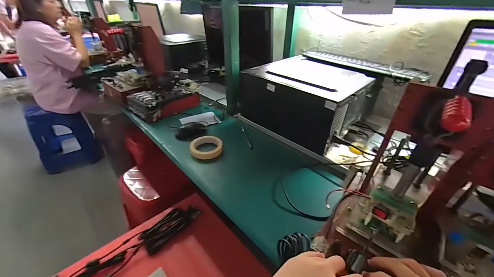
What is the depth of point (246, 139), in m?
0.752
